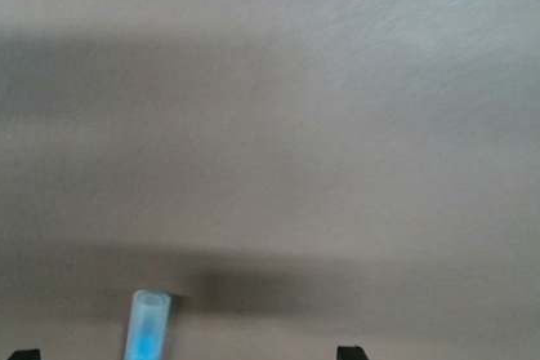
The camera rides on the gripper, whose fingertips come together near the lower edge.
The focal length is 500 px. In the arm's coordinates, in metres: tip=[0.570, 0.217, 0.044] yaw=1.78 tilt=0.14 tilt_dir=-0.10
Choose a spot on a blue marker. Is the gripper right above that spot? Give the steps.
Blue marker: at (150, 305)
Spot straight below the gripper: (201, 289)
Gap right in the picture ≈ -0.020 m
Gap up in the picture ≈ -0.005 m
Picture right, in the arm's axes = (cos(yaw), sin(yaw)) = (cos(1.78), sin(1.78)) = (-0.208, 0.978)
Picture up, in the arm's axes = (-sin(yaw), cos(yaw)) = (-0.978, -0.208)
Move = gap right × picture right + gap up × picture up = -0.020 × (-0.208, 0.978) + (-0.005) × (-0.978, -0.208) = (0.009, -0.019) m
Goal = tip + move = (0.570, 0.217) + (0.009, -0.019) = (0.579, 0.198) m
Distance to move = √(0.009² + (-0.019)²) = 0.021 m
Lined up (within 0.02 m)? 0.021 ≥ 0.02, so no
